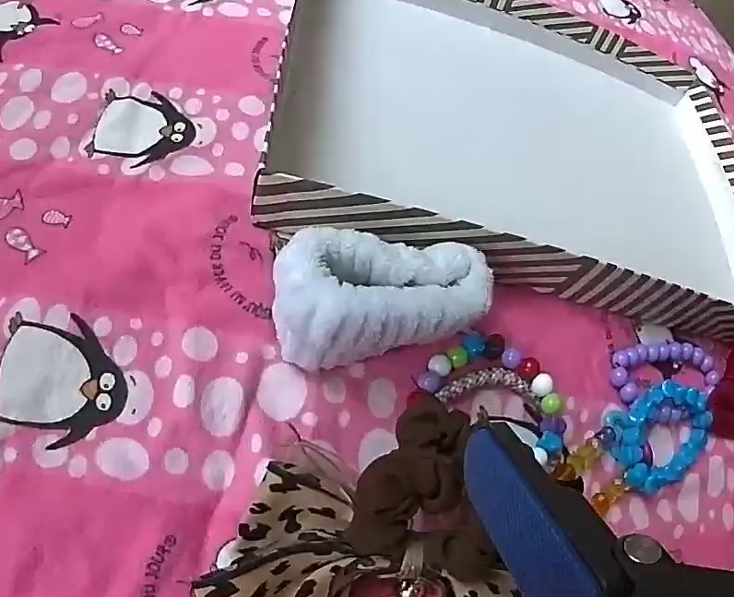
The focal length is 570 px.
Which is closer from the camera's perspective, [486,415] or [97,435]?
[97,435]

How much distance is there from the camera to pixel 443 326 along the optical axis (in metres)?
0.21

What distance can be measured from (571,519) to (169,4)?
34.9 cm

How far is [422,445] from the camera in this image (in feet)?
0.64

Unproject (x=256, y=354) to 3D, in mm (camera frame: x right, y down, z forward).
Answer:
(-42, 22, 217)

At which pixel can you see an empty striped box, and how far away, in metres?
[505, 249], 0.241 metres

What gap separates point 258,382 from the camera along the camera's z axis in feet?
0.70

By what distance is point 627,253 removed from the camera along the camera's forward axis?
1.015 ft

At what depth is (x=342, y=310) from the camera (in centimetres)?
18.6

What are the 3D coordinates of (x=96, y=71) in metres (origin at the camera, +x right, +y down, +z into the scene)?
(-0.140, -0.123, 0.262)

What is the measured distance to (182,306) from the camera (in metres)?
0.22

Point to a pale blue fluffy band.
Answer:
[376, 295]

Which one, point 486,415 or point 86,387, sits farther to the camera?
point 486,415

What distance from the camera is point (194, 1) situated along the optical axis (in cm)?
31.5

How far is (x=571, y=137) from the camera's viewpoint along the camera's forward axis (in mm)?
345

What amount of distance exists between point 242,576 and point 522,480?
4.07 inches

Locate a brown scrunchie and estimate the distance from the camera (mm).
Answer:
(413, 494), 171 mm

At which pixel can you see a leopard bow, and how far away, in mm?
(293, 595), 168 mm

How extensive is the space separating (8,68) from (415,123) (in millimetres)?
229

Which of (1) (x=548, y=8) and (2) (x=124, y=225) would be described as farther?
(1) (x=548, y=8)

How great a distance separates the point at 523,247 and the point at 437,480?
11.1 centimetres
